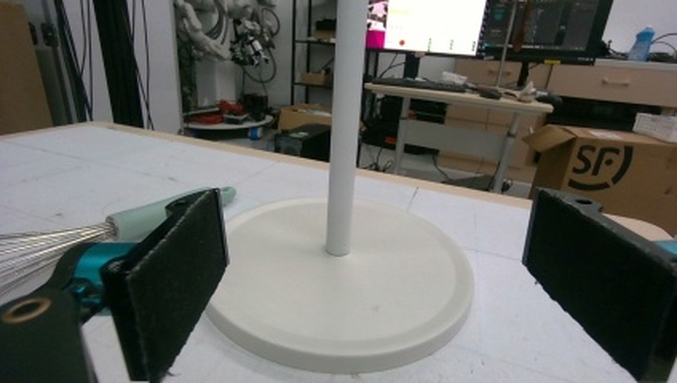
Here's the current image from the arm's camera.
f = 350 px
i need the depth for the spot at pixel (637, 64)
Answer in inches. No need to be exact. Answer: About 79 inches
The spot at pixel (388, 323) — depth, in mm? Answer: About 205 millimeters
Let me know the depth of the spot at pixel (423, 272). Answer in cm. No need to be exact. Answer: About 25 centimeters
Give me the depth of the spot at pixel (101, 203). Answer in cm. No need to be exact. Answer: About 34 centimeters
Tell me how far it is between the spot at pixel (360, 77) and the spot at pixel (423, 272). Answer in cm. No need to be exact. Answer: About 14 centimeters
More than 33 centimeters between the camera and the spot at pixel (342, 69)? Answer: Nope
